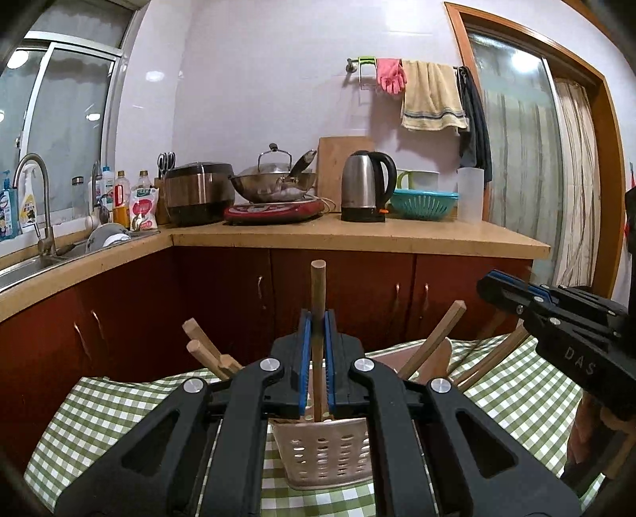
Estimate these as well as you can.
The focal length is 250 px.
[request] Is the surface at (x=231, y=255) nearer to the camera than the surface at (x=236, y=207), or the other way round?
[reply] surface at (x=231, y=255)
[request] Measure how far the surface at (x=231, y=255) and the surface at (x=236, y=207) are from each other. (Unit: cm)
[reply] 20.5
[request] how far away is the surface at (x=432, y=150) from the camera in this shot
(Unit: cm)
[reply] 95.2
